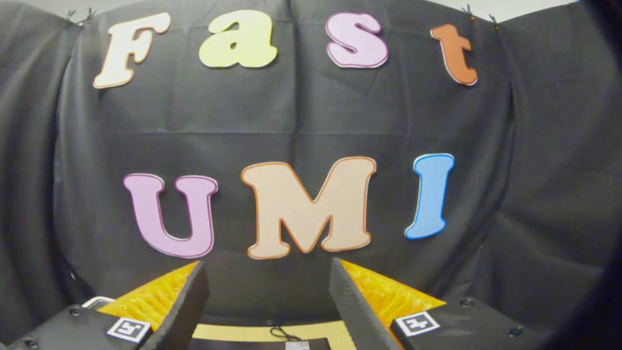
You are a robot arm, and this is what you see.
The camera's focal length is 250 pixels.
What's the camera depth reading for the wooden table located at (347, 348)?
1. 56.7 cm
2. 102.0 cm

1

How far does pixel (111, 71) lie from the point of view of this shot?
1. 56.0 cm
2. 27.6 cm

1

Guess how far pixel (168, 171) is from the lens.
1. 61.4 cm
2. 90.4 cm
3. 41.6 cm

1

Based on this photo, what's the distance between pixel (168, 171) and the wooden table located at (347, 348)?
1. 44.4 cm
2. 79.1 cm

2

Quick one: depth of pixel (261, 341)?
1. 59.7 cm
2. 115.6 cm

1

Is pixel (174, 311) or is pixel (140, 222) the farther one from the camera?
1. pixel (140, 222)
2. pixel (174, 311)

1

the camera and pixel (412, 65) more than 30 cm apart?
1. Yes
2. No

1

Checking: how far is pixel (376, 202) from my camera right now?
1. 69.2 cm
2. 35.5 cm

1

